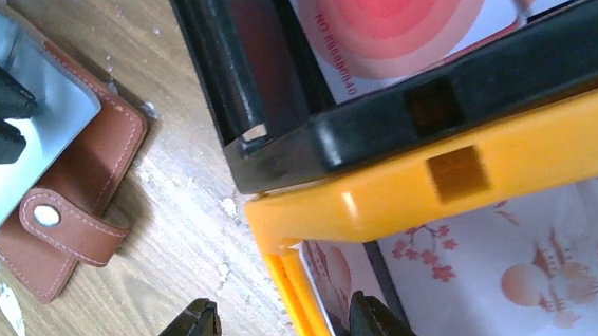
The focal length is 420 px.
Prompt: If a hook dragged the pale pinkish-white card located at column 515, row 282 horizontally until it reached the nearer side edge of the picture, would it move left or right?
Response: right

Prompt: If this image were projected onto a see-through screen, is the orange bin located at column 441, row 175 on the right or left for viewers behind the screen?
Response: left

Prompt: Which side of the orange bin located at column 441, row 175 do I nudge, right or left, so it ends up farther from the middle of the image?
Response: left

